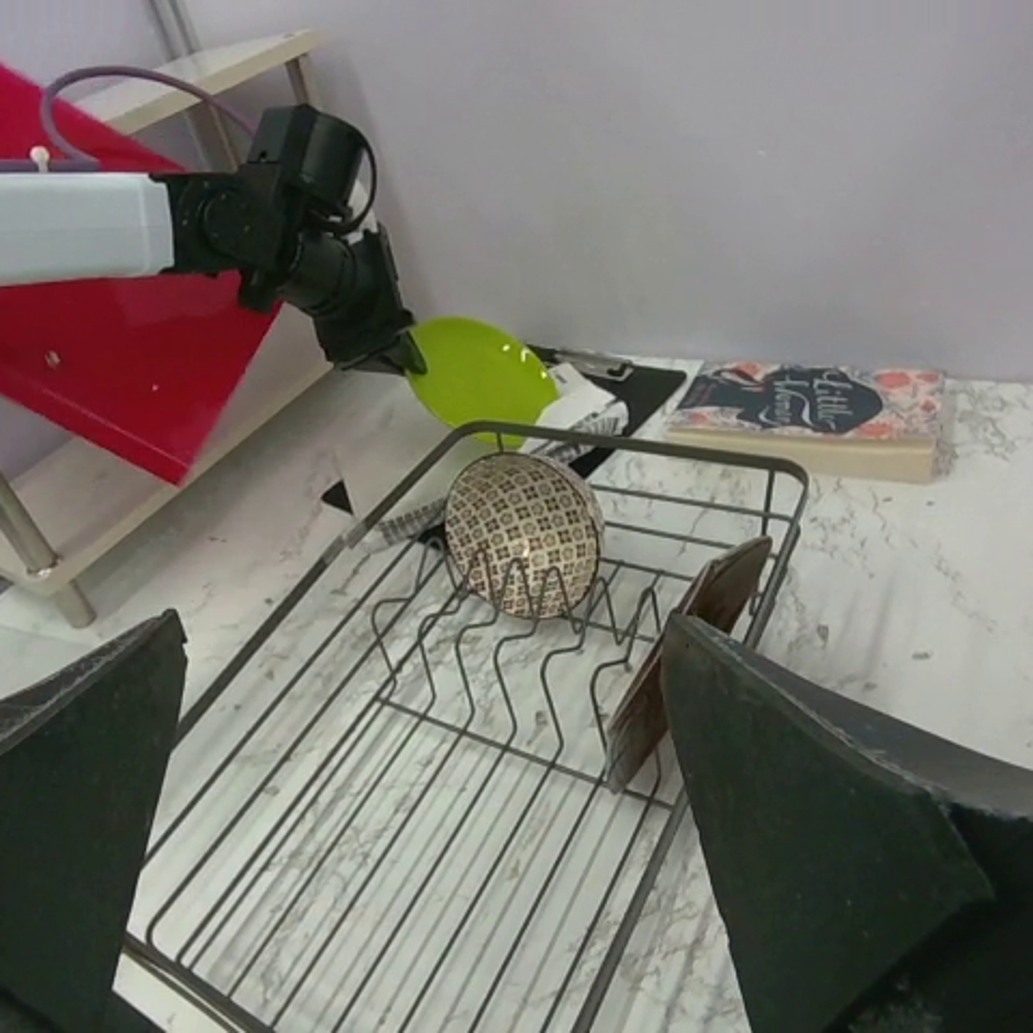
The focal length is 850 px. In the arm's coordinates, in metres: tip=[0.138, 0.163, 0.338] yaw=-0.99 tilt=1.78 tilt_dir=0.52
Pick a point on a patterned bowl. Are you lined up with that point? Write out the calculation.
Patterned bowl: at (524, 517)
Where the gripper would land if lowered vertically: below the image
Gap right in the image: about 0.005 m
Gap up in the image: about 0.339 m
Image right, in the arm's axes = (cos(yaw), sin(yaw)) = (cos(-0.99), sin(-0.99)) = (0.549, -0.836)
Image up, in the arm's axes = (-sin(yaw), cos(yaw)) = (0.836, 0.549)
Move = gap right * image right + gap up * image up = 0.005 * (0.549, -0.836) + 0.339 * (0.836, 0.549) = (0.286, 0.182) m
Goal = tip + move = (0.138, 0.163) + (0.286, 0.182) = (0.424, 0.345) m
Length of the move = sqrt(0.286^2 + 0.182^2) = 0.339 m
Lined up (within 0.02 m)? 0.339 >= 0.02, so no
